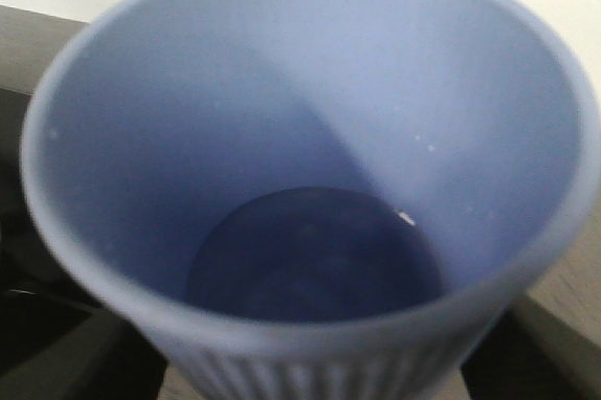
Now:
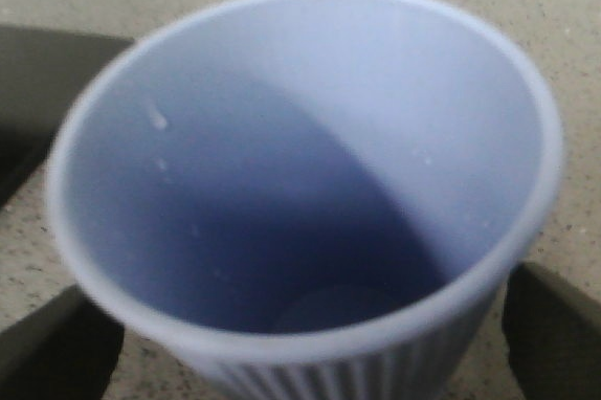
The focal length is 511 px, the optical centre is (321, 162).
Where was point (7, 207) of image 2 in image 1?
hidden
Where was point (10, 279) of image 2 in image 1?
hidden
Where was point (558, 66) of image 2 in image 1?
hidden
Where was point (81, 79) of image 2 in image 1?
hidden
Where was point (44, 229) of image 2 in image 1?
hidden
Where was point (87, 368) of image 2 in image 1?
on the gripper
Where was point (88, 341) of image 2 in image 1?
on the gripper
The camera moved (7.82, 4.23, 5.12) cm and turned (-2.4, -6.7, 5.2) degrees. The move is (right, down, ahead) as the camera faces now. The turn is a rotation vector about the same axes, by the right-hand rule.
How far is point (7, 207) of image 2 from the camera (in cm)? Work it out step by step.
In image 1: hidden, so can't triangulate
Estimated depth ≈ 23.3 cm
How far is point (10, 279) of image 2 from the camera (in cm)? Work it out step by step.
In image 1: hidden, so can't triangulate
Estimated depth ≈ 20.6 cm
